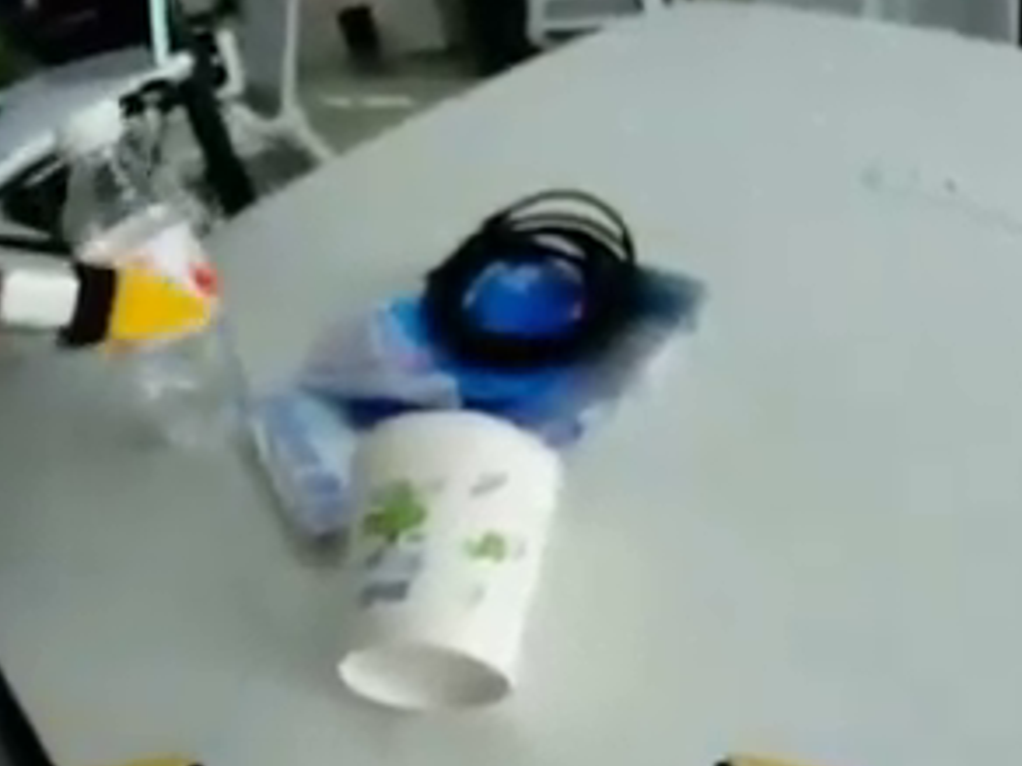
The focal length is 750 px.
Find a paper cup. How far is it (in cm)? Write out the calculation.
Position in the image: (456, 491)
Opposite edges: (440, 707), (461, 414)
Apparent size = √((461 - 440)² + (707 - 414)²) = 294 px
Actual size ≈ 9.5 cm
Depth = focal length · actual size / apparent size = 750 · 9.5 / 294 = 24.2 cm
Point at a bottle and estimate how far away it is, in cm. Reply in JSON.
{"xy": [131, 215], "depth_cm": 30.0}
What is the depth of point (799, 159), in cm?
47.7
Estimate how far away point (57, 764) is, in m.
0.242
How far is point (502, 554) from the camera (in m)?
0.219
